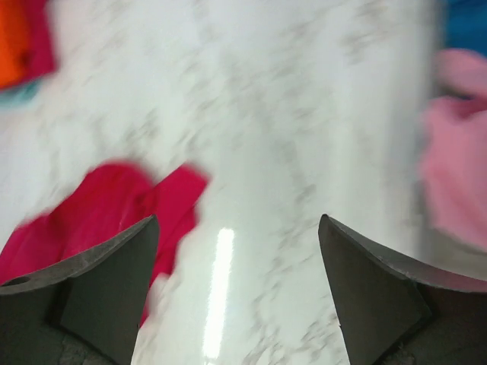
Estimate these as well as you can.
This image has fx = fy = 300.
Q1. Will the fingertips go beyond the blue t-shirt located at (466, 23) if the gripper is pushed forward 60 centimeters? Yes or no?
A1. Yes.

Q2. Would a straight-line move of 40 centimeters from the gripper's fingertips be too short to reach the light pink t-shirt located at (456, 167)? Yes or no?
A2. No.

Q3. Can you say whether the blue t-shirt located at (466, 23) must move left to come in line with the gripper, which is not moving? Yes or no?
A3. Yes.

